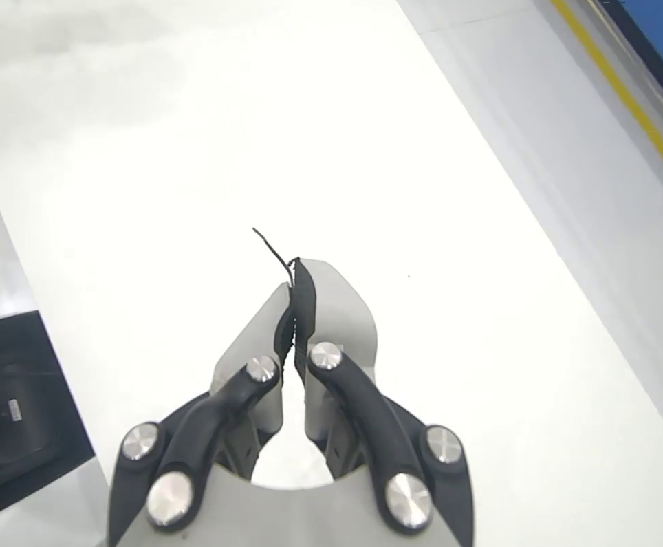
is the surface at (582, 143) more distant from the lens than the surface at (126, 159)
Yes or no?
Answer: yes
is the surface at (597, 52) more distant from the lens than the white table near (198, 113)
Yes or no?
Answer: yes
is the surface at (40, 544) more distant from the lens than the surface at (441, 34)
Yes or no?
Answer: no
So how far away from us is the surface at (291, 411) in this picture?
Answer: 29.5 cm
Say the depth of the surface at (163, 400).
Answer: 26.2 cm
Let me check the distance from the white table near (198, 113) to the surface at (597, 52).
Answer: 225.2 cm
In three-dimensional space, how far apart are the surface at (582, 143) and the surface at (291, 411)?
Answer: 188.9 cm
